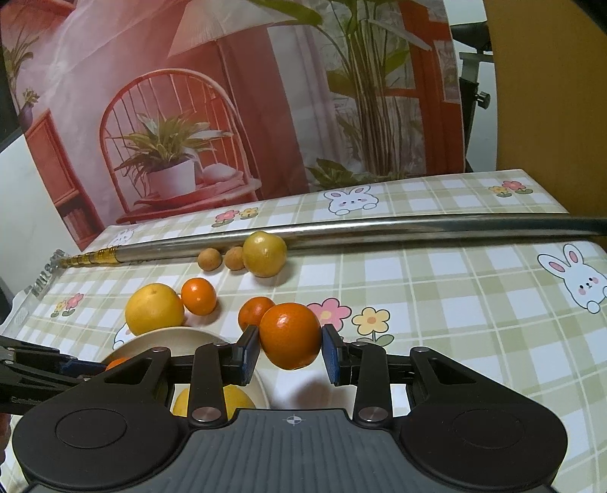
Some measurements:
Please compare the surface at <348, 69> and the surface at <498, 146> and say which is nearer to the camera.
Options: the surface at <498, 146> | the surface at <348, 69>
Answer: the surface at <498, 146>
Going by depth from the camera, is the surface at <341, 326> the nearer one relative to the surface at <142, 172>?
Options: No | Yes
Answer: Yes
I'd like the distance from the camera to the surface at <296, 32>.
Options: 454 mm | 297 mm | 695 mm | 194 mm
Answer: 454 mm
Please give distance of the surface at <69, 301> from the surface at <498, 146>.
Options: 870 mm | 442 mm | 1712 mm | 3367 mm
Answer: 870 mm
Camera distance of the surface at <419, 134>?
Options: 560 mm | 193 mm | 328 mm
Answer: 560 mm
